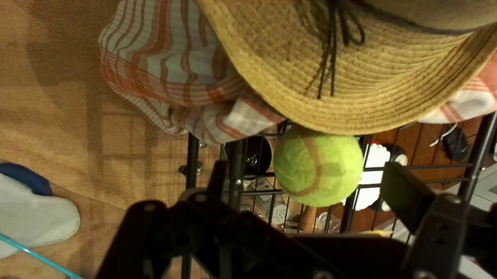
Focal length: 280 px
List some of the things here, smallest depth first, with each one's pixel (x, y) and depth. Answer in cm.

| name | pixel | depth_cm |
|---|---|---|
| straw hat | [344, 67] | 17.3 |
| striped cloth | [164, 57] | 21.0 |
| black wire rack | [477, 159] | 31.5 |
| teal thin stick | [4, 238] | 43.8 |
| white slipper | [30, 219] | 44.6 |

